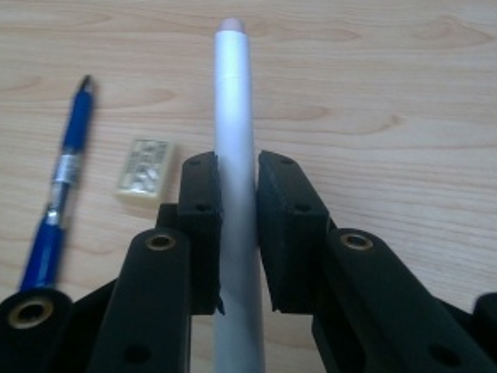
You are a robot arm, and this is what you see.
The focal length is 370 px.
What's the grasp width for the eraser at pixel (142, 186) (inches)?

0.9

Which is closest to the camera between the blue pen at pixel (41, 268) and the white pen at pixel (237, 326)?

white pen

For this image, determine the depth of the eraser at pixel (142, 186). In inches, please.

6.6

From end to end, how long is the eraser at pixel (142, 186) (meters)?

0.032

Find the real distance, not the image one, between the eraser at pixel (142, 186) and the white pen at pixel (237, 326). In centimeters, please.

9.2

